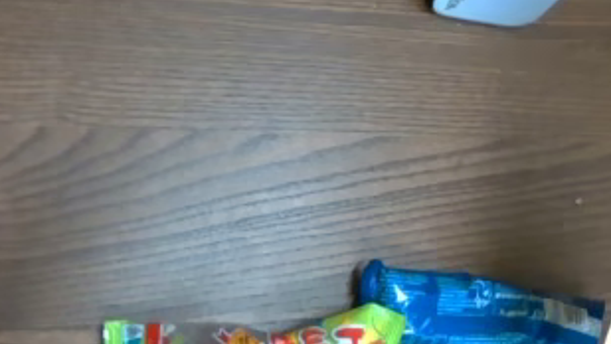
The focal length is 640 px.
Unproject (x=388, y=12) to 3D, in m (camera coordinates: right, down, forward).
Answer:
(0.062, -0.119, 0.481)

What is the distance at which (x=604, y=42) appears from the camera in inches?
20.90

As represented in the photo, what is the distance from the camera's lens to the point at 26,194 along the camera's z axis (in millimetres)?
390

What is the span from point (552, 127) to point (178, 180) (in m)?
0.292

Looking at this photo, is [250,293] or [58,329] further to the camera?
[250,293]

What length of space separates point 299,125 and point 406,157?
0.267ft

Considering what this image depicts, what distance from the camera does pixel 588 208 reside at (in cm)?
49.7

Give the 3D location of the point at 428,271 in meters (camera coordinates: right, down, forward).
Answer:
(0.082, 0.067, 0.429)

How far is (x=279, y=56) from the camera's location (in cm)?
45.1

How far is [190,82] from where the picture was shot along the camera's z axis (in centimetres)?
43.1

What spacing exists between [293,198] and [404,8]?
171 mm

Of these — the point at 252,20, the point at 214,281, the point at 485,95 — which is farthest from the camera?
the point at 485,95

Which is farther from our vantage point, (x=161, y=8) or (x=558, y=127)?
(x=558, y=127)

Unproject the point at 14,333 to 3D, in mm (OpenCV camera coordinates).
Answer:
(-170, 94, 375)

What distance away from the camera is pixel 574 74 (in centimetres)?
51.7

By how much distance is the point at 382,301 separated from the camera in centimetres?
40.6

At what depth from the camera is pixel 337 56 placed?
463 millimetres

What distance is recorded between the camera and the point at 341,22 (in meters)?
0.469

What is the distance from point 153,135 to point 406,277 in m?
0.187

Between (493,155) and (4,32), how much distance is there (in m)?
0.348

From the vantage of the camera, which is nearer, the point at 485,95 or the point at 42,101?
the point at 42,101

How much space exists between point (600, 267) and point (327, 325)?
0.235 metres

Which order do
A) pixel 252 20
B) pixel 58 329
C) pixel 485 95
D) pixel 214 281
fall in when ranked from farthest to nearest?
pixel 485 95 → pixel 252 20 → pixel 214 281 → pixel 58 329
